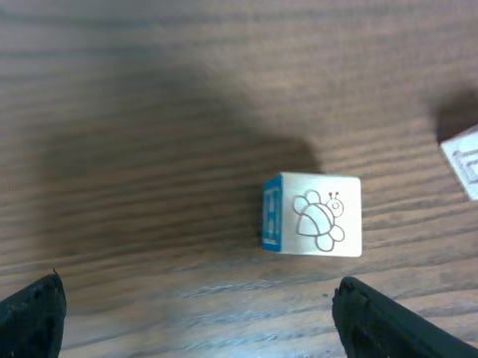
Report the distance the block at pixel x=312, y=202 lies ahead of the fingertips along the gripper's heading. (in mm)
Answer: About 32 millimeters.
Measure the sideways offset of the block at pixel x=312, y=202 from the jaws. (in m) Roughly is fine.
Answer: Right by 0.04 meters.
